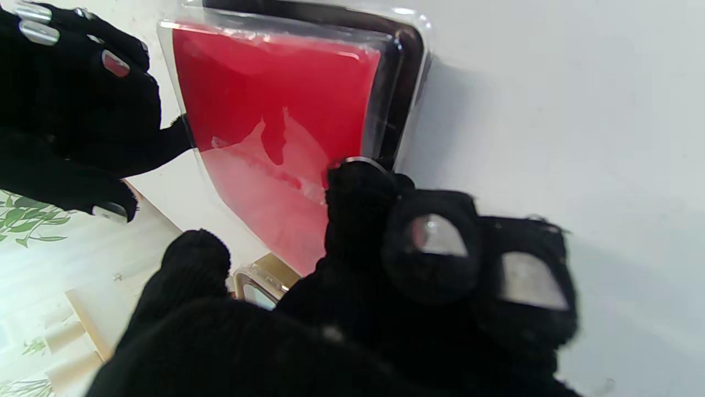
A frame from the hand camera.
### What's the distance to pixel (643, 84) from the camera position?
0.113 metres.

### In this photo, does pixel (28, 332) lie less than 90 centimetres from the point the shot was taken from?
Yes.

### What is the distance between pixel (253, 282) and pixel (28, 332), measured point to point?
0.430 metres.

